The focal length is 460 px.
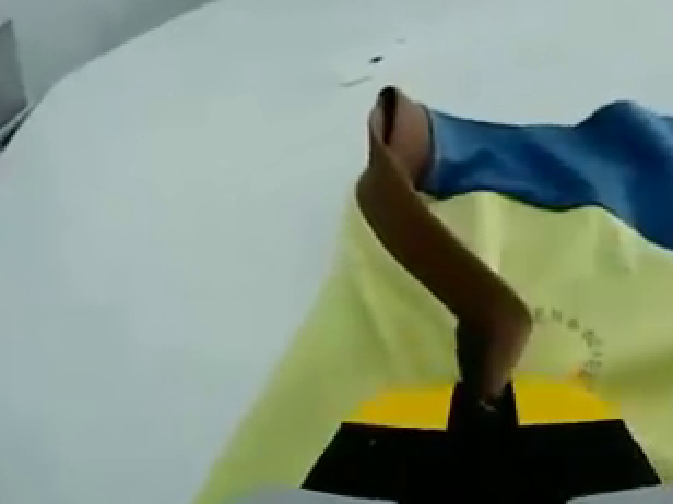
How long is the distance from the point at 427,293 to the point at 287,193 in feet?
0.351

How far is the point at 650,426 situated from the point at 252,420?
0.114 m

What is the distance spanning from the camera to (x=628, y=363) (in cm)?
10.2

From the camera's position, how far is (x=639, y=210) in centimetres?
13.8

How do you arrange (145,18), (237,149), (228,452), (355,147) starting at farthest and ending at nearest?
(145,18) > (237,149) > (355,147) > (228,452)

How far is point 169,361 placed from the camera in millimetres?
173

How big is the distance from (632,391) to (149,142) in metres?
0.339

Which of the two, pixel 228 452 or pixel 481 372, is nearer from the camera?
pixel 481 372

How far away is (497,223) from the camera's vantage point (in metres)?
0.152

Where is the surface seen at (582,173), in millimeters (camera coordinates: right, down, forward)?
(92, -29, 156)

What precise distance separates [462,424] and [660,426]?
5.4 cm

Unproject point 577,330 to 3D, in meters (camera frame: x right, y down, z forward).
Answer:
(0.065, 0.024, 0.116)

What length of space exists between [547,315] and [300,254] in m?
0.102

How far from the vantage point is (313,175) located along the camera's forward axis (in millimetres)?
227

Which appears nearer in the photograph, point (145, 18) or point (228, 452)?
point (228, 452)

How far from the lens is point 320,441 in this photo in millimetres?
124

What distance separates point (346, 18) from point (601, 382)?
0.404 metres

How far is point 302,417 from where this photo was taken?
132mm

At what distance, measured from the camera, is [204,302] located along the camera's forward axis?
190mm

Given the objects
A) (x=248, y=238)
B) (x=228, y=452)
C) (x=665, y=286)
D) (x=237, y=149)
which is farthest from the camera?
(x=237, y=149)

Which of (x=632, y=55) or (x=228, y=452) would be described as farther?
(x=632, y=55)

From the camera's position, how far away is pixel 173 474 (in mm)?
137

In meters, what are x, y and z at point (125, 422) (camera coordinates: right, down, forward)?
(-0.085, 0.066, 0.158)
